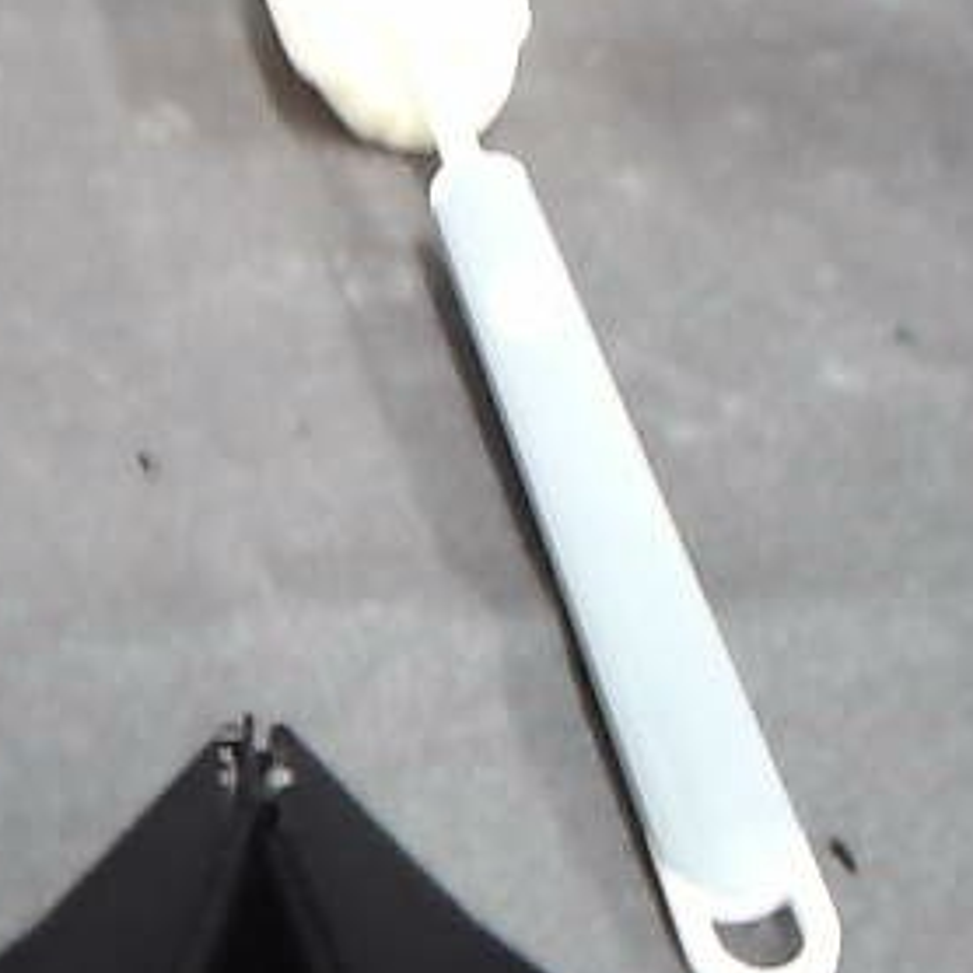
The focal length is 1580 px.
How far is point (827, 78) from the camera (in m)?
0.37
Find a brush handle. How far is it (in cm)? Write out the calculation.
Position in the image: (729, 852)
Edge pixels: (569, 607), (686, 560)
Size in the image = √((686 - 569)² + (607 - 560)²) = 126 px
True size ≈ 1.8 cm
Distance from the camera = focal length × true size / size in the image = 1580 × 1.8 / 126 = 22.6 cm
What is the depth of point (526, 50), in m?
0.38
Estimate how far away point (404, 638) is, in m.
0.24
